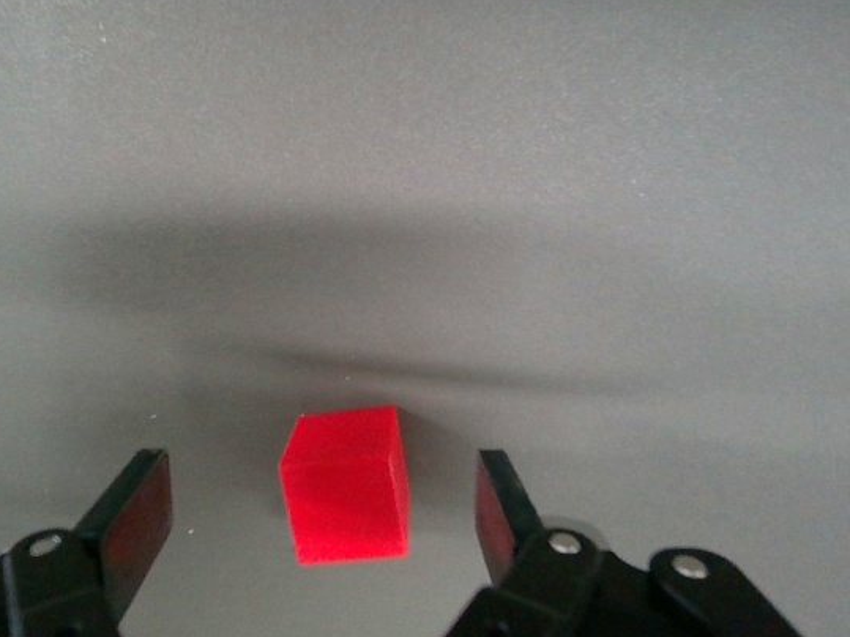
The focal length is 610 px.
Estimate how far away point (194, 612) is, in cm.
23.0
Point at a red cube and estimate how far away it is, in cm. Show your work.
Location: (342, 475)
Edges: (337, 411), (352, 559)
Span in the image = sqrt((352 - 337)**2 + (559 - 411)**2) = 149 px
Actual span ~ 4.6 cm
Distance from the camera = focal length * actual span / span in the image = 610 * 4.6 / 149 = 18.8 cm
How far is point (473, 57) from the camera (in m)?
0.189
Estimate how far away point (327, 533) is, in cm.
17.6
